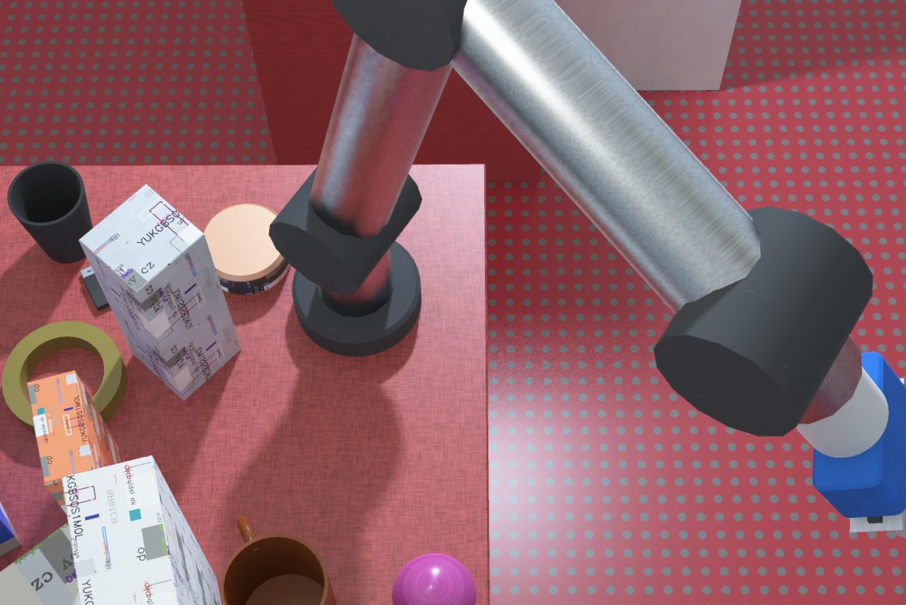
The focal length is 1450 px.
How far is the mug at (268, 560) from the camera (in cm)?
114.1
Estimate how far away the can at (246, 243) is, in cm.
140.2
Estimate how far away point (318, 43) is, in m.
2.12
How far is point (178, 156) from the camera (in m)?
2.49
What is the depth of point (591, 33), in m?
2.40
